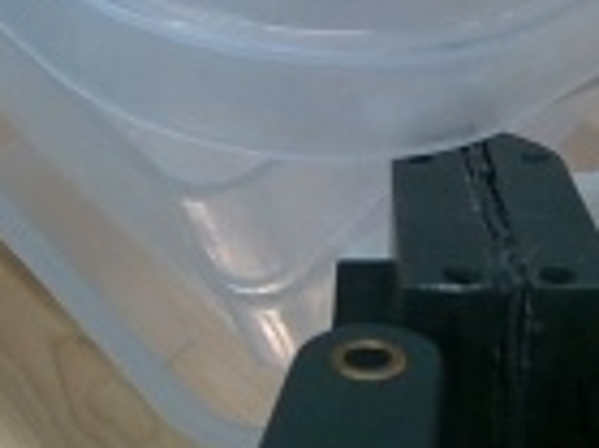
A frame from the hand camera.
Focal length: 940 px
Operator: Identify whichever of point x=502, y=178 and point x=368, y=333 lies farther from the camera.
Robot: point x=502, y=178
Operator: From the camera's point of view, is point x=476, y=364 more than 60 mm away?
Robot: yes
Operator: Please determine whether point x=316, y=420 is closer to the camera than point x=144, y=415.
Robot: yes
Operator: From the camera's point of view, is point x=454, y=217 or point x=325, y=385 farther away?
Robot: point x=454, y=217
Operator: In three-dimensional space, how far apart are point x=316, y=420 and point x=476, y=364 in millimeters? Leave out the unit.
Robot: 20
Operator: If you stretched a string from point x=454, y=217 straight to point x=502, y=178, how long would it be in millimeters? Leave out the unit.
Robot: 18
